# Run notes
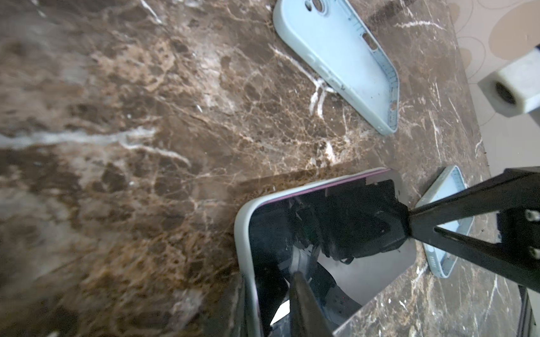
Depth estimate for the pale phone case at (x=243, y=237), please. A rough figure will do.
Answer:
Around 0.09 m
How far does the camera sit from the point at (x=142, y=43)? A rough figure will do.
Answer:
Around 0.09 m
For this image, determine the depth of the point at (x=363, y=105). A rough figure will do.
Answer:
Around 0.18 m
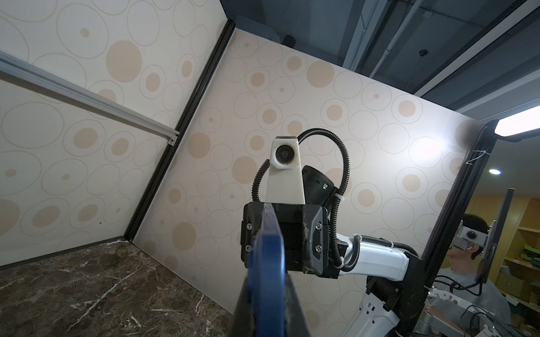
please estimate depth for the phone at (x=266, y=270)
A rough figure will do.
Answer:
Around 0.07 m
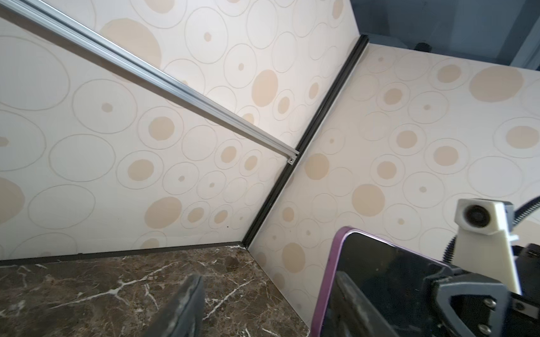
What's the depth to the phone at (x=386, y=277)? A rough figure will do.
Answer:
Around 0.15 m
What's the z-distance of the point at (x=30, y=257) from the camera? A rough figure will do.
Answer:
Around 0.44 m
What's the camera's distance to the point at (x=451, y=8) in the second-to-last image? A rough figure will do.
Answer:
Around 2.08 m
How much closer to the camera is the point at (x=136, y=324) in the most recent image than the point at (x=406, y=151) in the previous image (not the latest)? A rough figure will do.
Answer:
0.32 m
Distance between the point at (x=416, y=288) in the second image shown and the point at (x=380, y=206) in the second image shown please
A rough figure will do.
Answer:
Around 0.35 m
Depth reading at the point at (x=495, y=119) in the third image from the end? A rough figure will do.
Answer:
Around 0.50 m
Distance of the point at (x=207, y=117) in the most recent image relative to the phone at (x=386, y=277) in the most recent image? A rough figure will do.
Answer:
Around 0.52 m
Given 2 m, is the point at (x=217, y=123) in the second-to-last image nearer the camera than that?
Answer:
Yes
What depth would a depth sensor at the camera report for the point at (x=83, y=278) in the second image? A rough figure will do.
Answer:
Around 0.57 m
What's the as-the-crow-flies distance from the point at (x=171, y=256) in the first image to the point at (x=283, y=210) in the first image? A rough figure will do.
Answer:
Around 0.05 m
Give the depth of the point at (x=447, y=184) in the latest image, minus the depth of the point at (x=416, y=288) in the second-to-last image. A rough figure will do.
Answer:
0.20 m
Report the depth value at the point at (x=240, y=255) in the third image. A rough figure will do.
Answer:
Around 0.83 m
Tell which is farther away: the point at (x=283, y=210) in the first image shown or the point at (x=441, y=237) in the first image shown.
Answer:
The point at (x=441, y=237) in the first image shown
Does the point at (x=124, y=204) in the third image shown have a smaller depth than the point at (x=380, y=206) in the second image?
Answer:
Yes
